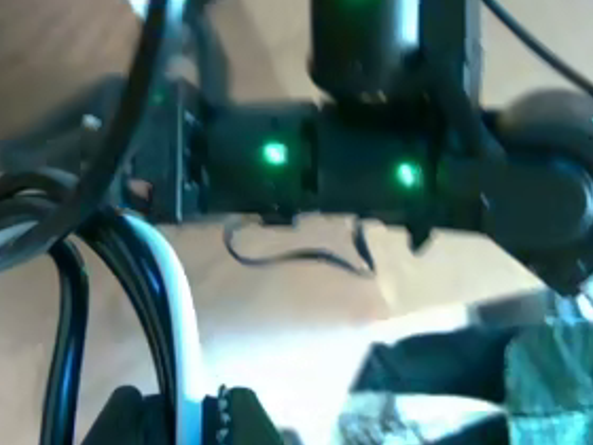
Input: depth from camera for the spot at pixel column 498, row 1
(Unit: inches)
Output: 31.4 inches or so.
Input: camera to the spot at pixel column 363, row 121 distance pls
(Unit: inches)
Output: That's 11.6 inches.
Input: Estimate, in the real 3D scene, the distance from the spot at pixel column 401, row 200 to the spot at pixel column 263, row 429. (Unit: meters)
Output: Around 0.218 meters.
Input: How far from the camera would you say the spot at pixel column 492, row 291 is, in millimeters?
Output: Close to 937 millimeters.
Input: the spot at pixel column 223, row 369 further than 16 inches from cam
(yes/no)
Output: Yes.
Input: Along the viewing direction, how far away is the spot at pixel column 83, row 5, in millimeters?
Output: Looks like 601 millimeters.
